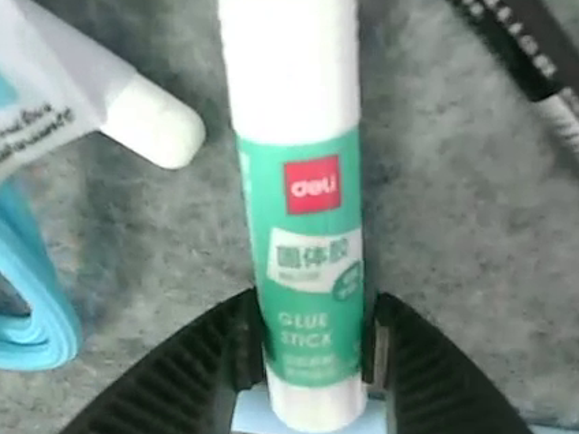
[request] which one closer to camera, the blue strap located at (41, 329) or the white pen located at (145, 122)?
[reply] The white pen
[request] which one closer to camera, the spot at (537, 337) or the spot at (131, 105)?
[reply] The spot at (131, 105)
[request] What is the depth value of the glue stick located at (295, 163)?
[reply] 10.0cm
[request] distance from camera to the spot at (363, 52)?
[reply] 10.6cm
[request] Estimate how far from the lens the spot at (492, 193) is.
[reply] 11.5cm
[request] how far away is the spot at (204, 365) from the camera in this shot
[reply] 10.7cm
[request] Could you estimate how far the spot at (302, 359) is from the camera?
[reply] 11.7cm
